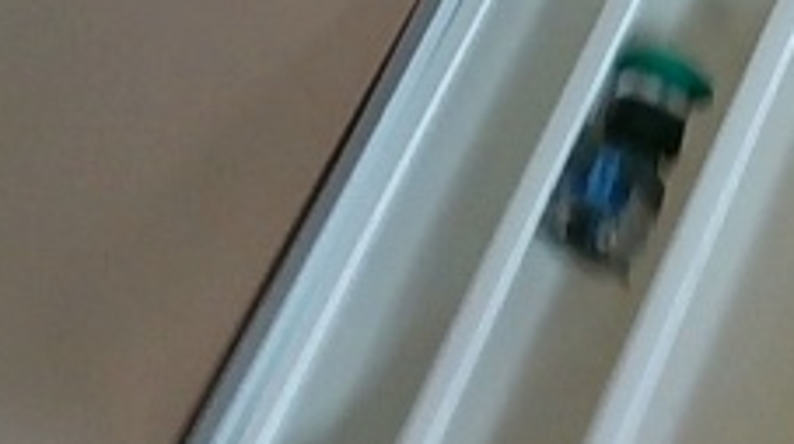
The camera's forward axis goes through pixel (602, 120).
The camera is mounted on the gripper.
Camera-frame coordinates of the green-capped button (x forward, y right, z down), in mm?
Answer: [473, 8, 12]
